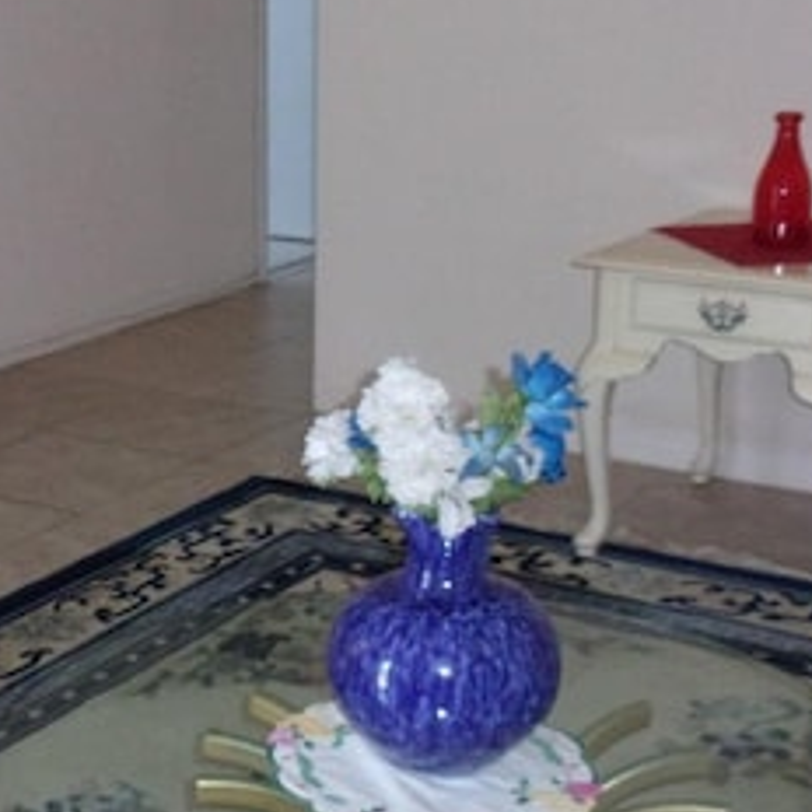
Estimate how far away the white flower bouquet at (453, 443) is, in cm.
177.1
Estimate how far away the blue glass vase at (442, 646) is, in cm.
180.3
